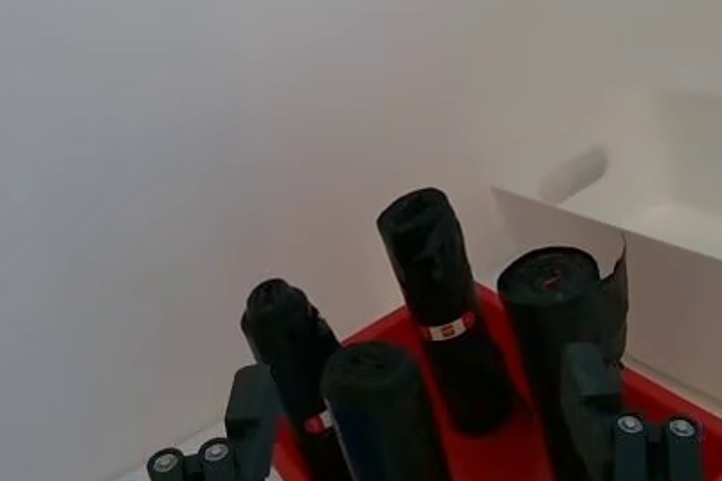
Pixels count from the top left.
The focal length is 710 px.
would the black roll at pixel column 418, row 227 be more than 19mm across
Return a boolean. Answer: true
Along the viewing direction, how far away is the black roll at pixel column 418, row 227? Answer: 15.4in
